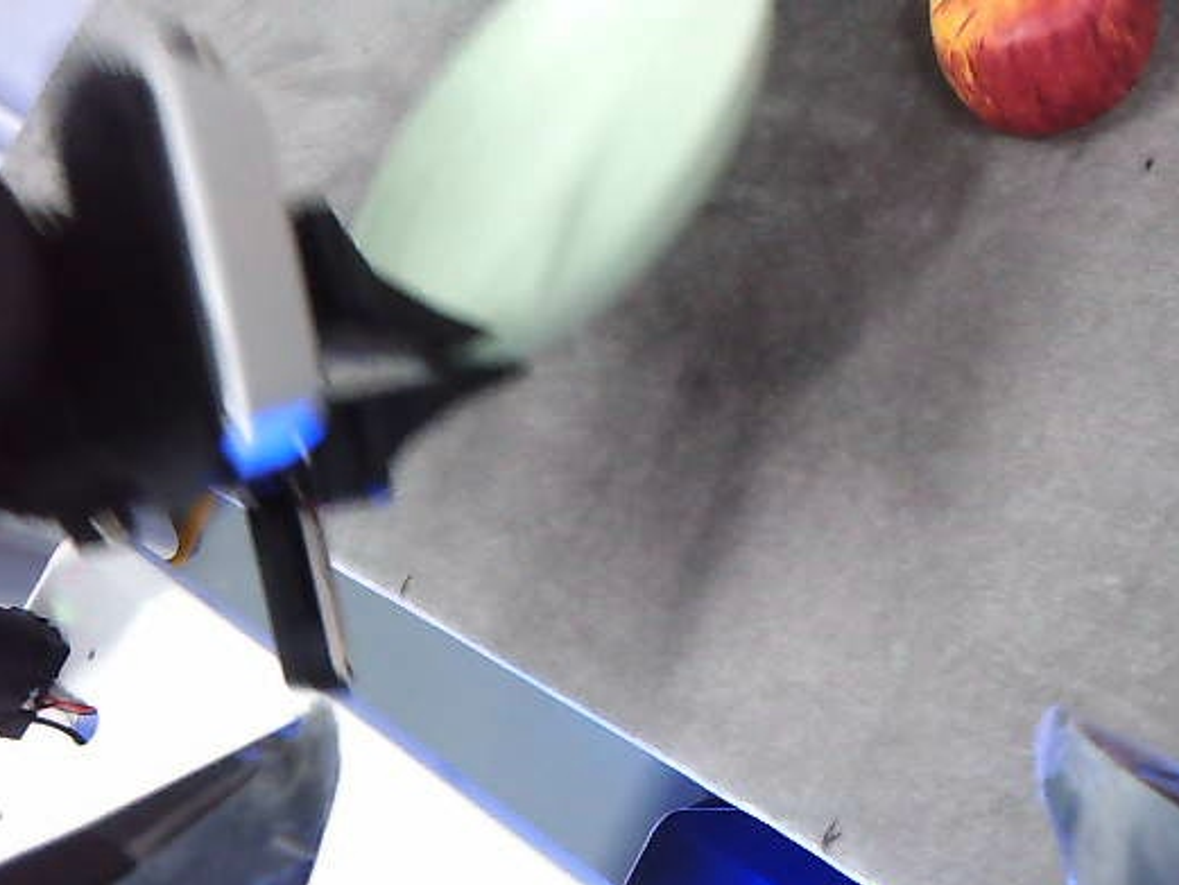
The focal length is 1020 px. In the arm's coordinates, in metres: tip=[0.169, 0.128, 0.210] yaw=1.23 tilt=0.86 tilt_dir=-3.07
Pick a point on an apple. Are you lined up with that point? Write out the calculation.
Apple: pixel (1037, 66)
Where the gripper would land if it went straight down: (978, 872)
Gap right in the picture ≈ 0.053 m
Gap up in the picture ≈ 0.233 m
Picture right, in the arm's axes = (cos(yaw), sin(yaw)) = (cos(1.23), sin(1.23)) = (0.334, 0.942)
Picture up, in the arm's axes = (-sin(yaw), cos(yaw)) = (-0.942, 0.334)
Move = gap right · picture right + gap up · picture up = 0.053 · (0.334, 0.942) + 0.233 · (-0.942, 0.334) = (-0.202, 0.128) m
Target = tip + move = (0.169, 0.128) + (-0.202, 0.128) = (-0.033, 0.256) m
Distance to move = √((-0.202)² + 0.128²) = 0.239 m
Lined up (within 0.02 m)? 0.239 ≥ 0.02, so no
